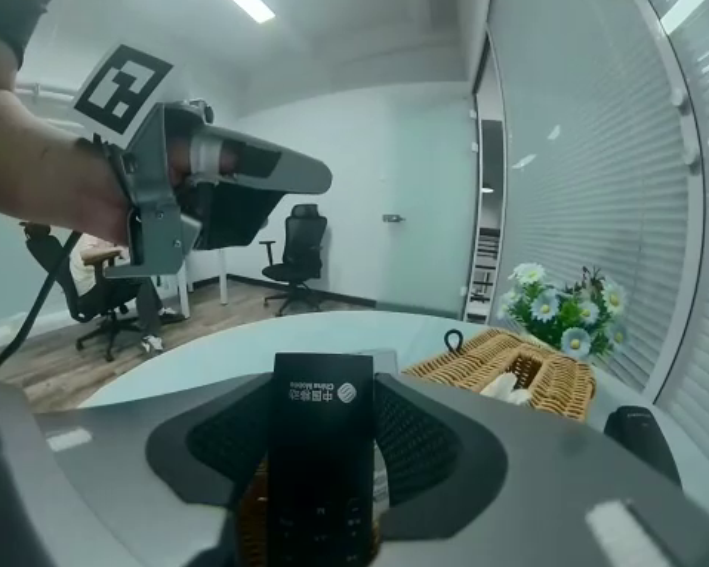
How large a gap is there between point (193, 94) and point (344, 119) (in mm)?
2009

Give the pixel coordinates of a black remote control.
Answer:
(321, 486)

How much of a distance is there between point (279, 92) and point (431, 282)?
3.098 meters

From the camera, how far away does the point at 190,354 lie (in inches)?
11.81

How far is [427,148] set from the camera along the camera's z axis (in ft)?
6.494

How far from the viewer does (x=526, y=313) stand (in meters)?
0.275

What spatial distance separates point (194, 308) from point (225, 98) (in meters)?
2.943

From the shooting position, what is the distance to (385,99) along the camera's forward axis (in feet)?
6.463

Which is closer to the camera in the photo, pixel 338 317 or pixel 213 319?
pixel 338 317

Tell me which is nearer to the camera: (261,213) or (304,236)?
(261,213)

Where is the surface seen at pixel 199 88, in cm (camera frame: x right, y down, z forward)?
(-194.6, -252.0, 185.4)

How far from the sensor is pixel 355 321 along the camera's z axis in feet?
1.609

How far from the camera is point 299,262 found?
2.435 meters

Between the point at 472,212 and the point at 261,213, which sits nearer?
the point at 261,213

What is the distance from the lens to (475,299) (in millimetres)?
2377

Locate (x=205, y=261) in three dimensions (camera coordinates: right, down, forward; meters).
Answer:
(-2.146, -0.300, 2.796)

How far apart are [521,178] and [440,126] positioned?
145.7 cm

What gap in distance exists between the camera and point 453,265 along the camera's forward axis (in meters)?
2.175
